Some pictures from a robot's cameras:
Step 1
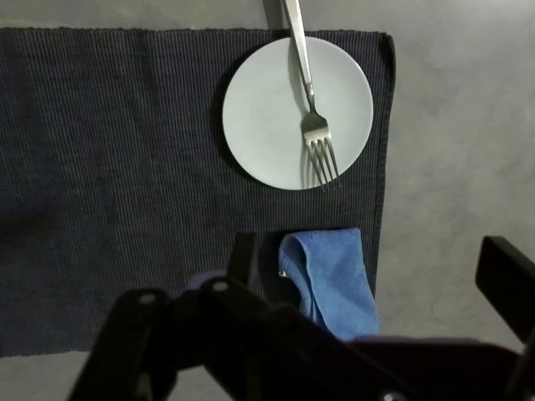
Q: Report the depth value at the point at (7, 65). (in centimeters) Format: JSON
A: {"value_cm": 34.6}
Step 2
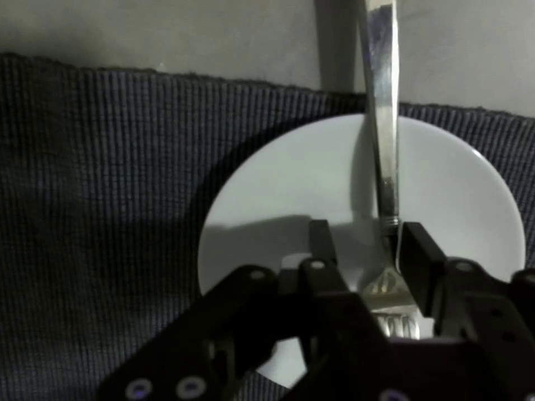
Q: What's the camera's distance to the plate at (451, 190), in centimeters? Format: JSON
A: {"value_cm": 15.6}
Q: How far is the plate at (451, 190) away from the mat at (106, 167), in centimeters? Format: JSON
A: {"value_cm": 14.2}
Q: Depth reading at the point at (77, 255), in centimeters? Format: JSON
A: {"value_cm": 19.5}
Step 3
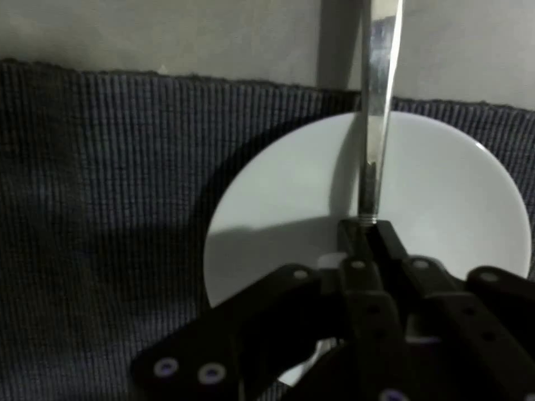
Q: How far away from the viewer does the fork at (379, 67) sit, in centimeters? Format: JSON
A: {"value_cm": 14.0}
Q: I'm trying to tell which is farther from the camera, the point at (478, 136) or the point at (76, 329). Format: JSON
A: {"value": "point at (76, 329)"}
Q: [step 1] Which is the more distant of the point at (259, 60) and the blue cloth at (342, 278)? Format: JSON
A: {"value": "blue cloth at (342, 278)"}
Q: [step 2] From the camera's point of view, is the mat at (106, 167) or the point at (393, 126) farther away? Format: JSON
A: {"value": "mat at (106, 167)"}
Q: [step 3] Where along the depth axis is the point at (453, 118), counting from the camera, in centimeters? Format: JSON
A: {"value_cm": 15.7}
